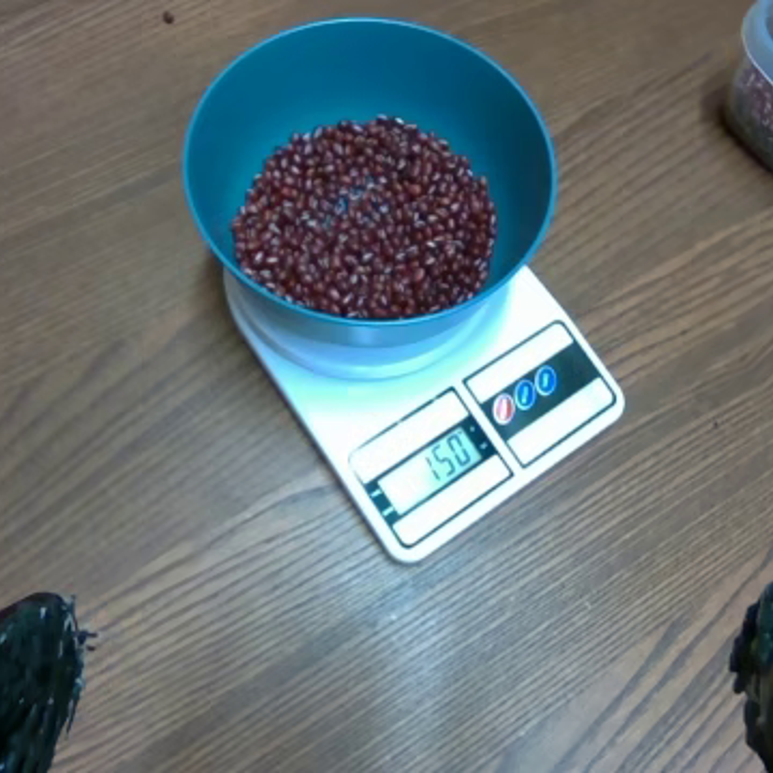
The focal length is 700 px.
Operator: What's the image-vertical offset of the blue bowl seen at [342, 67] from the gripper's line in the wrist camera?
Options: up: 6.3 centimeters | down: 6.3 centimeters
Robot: up: 6.3 centimeters
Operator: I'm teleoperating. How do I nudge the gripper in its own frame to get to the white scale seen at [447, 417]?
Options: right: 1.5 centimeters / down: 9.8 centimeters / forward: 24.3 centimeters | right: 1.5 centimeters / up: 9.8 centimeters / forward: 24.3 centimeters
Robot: right: 1.5 centimeters / down: 9.8 centimeters / forward: 24.3 centimeters
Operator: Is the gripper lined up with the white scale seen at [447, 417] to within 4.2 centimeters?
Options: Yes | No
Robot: No
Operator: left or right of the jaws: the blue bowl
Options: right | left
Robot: left
